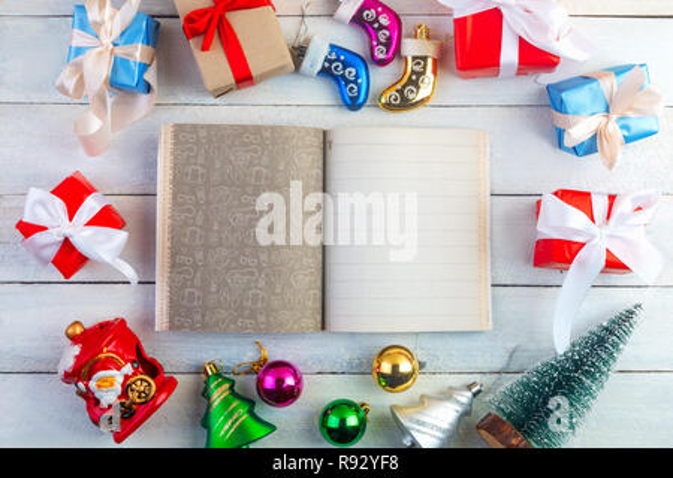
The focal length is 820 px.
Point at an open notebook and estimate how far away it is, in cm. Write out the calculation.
Pixel: (289, 217)
Opposite edges: (157, 226), (486, 232)
Size in the image = √((486 − 157)² + (232 − 226)²) = 329 px
Actual size ≈ 29.7 cm
Depth = focal length × actual size ÷ size in the image = 820 × 29.7 ÷ 329 = 74.0 cm
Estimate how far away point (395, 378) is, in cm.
71.7
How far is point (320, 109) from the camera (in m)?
0.76
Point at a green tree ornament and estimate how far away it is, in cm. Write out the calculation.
Pixel: (557, 390)
Opposite edges: (491, 445), (640, 309)
Size in the image = √((640 − 491)² + (445 − 309)²) = 202 px
Actual size ≈ 17.2 cm
Depth = focal length × actual size ÷ size in the image = 820 × 17.2 ÷ 202 = 69.8 cm
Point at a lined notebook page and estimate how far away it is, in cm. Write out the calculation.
Pixel: (437, 230)
Opposite edges: (407, 330), (409, 129)
Size in the image = √((409 − 407)² + (330 − 129)²) = 201 px
Actual size ≈ 18.3 cm
Depth = focal length × actual size ÷ size in the image = 820 × 18.3 ÷ 201 = 74.7 cm
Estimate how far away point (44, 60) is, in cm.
75.7
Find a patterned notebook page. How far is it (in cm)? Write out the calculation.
Pixel: (226, 230)
Opposite edges: (231, 126), (238, 330)
Size in the image = √((238 − 231)² + (330 − 126)²) = 204 px
Actual size ≈ 18.4 cm
Depth = focal length × actual size ÷ size in the image = 820 × 18.4 ÷ 204 = 74.0 cm
